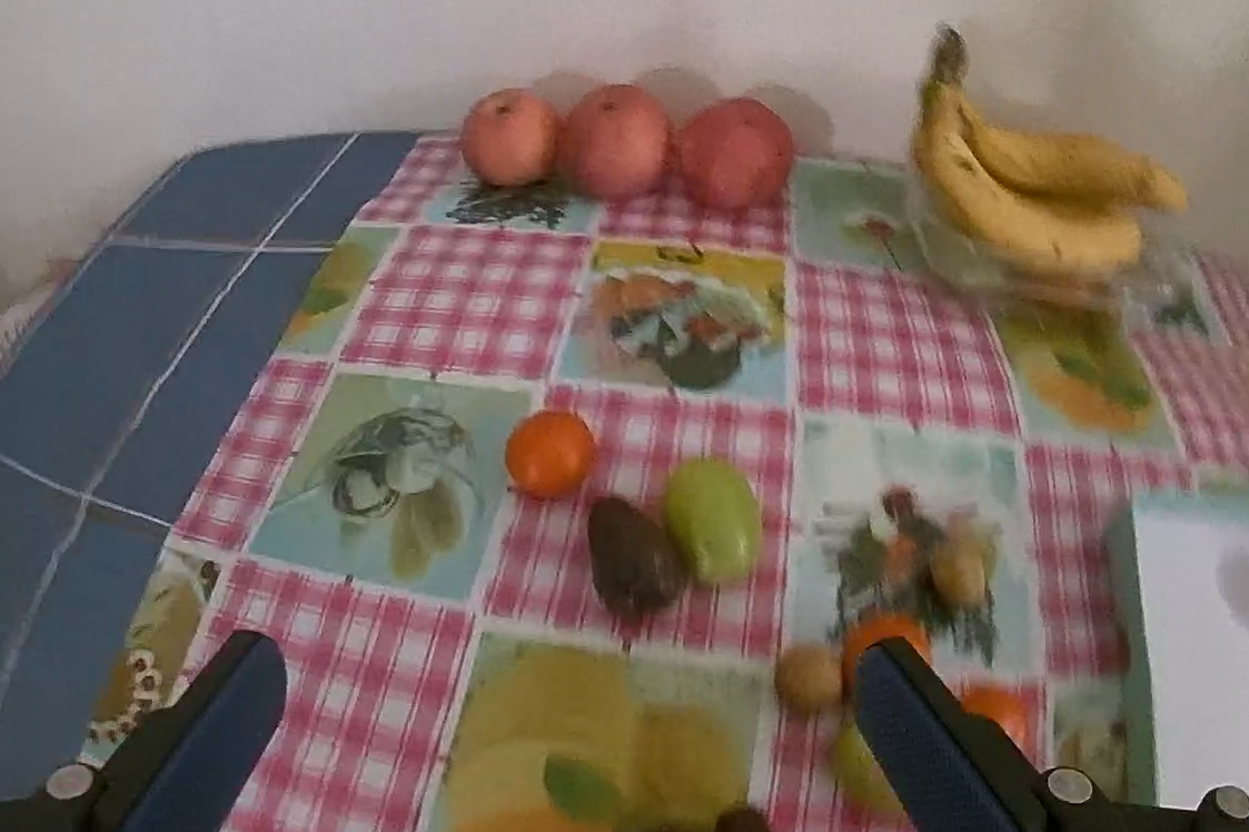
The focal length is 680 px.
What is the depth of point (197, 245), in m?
0.395
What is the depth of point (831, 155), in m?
0.457
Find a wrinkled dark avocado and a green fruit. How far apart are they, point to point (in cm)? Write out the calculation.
Wrinkled dark avocado: at (635, 564), depth ≈ 24.2 cm
Green fruit: at (709, 508), depth ≈ 26.0 cm
Difference in the image plane ≈ 3.5 cm
Depth difference = 26.0 - 24.2 = 1.8 cm
Total distance = √(difference in the image plane² + depth difference²) = √(3.5² + 1.8²) = 3.9 cm
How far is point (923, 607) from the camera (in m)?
0.265
